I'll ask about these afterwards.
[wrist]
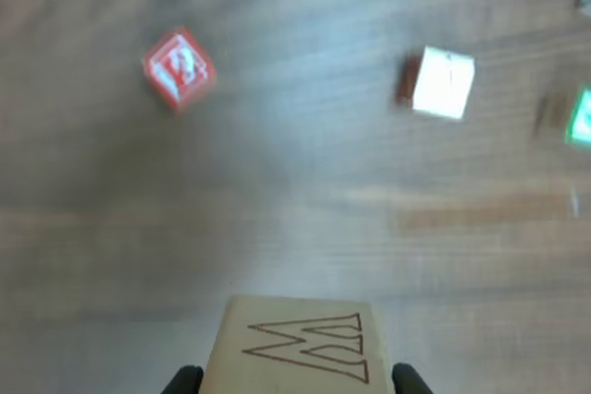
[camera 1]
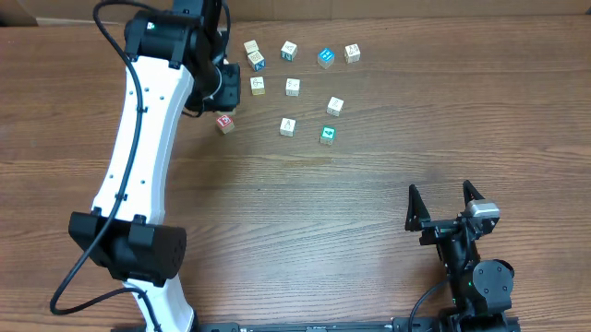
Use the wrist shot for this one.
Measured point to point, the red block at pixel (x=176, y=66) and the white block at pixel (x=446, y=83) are 14.9 centimetres apart.
